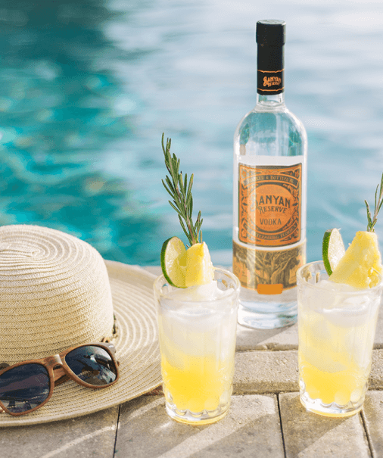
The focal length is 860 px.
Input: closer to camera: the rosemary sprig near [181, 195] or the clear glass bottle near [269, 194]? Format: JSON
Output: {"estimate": "rosemary sprig"}
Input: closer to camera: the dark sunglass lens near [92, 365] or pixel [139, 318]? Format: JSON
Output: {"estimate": "dark sunglass lens near [92, 365]"}
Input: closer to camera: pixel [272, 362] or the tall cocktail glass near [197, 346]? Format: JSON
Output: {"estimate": "tall cocktail glass near [197, 346]"}
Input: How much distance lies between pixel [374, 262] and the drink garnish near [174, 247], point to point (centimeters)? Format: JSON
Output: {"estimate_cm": 17.1}
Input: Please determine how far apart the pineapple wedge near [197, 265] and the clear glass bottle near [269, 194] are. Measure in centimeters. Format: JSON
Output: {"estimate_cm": 19.3}
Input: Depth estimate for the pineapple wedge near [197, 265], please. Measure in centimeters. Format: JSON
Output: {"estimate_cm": 73.2}
